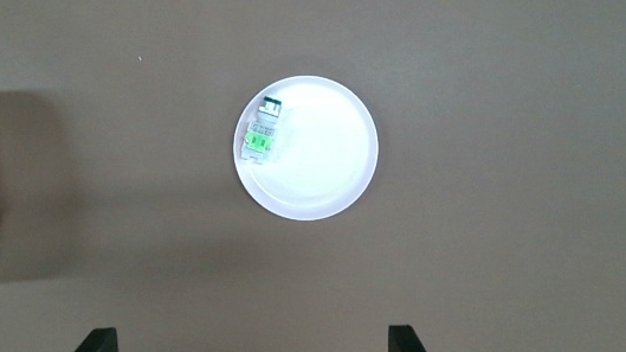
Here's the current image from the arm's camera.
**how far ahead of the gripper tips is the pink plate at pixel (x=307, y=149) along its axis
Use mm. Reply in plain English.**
I'd say 442 millimetres.

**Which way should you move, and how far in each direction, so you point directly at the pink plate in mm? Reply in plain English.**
You'd go 45 millimetres to the right and 32 millimetres up.

